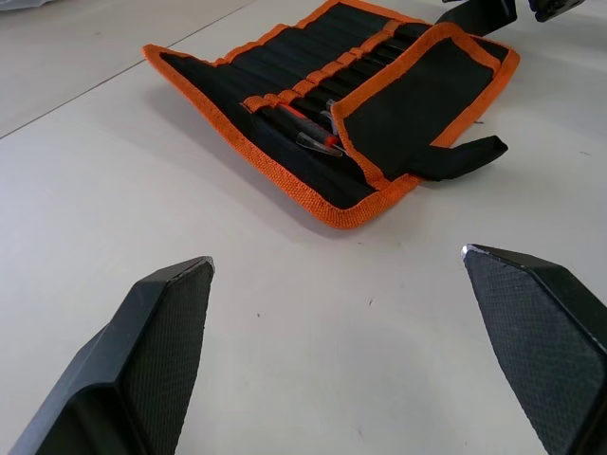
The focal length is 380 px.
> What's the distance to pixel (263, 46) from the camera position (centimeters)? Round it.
About 27 cm.
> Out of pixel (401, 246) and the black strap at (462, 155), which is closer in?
Closer: pixel (401, 246)
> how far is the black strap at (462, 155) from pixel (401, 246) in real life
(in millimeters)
About 66 mm apart.
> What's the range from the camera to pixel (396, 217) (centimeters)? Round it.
Close to 18 cm.
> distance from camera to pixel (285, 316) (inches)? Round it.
It's roughly 6 in from the lens.
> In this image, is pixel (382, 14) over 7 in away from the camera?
Yes.
